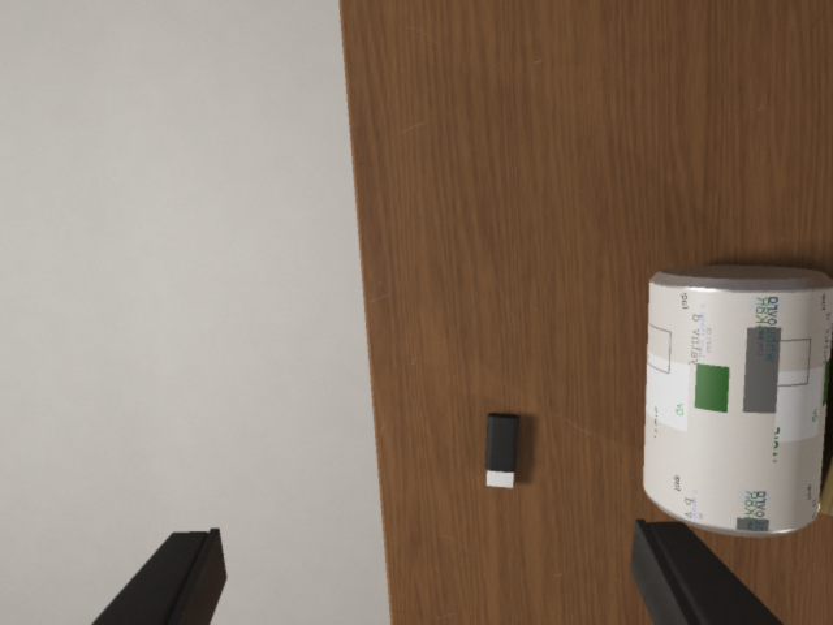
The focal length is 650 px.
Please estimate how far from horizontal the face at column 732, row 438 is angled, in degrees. 17 degrees
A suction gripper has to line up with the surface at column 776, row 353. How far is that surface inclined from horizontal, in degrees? 5 degrees
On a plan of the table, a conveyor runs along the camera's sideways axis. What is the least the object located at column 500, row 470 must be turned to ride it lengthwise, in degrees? 88 degrees
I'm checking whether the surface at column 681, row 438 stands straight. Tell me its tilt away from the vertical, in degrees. 41 degrees
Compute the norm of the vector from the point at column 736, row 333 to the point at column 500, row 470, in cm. 14.5cm
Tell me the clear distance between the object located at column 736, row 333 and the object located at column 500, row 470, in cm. 6.4cm
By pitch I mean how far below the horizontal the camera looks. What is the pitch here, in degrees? 78 degrees
